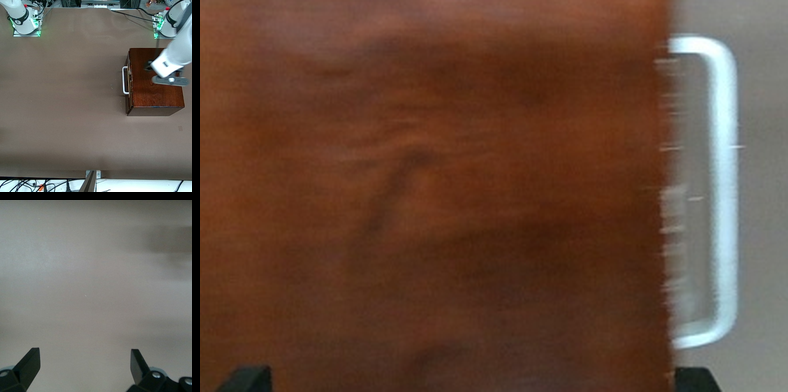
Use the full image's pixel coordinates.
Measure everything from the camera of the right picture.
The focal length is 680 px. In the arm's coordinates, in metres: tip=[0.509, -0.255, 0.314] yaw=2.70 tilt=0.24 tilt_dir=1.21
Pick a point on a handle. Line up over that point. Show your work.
Handle: at (725, 196)
Where the gripper would land: (484, 189)
Error right in the picture ≈ 0.170 m
Error up in the picture ≈ -0.102 m
Picture right, in the arm's axes = (cos(yaw), sin(yaw)) = (cos(2.70), sin(2.70)) = (-0.904, 0.427)
Picture up, in the arm's axes = (-sin(yaw), cos(yaw)) = (-0.427, -0.904)
Move = error right * picture right + error up * picture up = 0.170 * (-0.904, 0.427) + (-0.102) * (-0.427, -0.904) = (-0.110, 0.165) m
Goal = tip + move = (0.509, -0.255) + (-0.110, 0.165) = (0.399, -0.090) m
Length of the move = sqrt((-0.110)^2 + 0.165^2) = 0.198 m
Lined up before moving (within 0.02 m)? 0.198 >= 0.02, so no
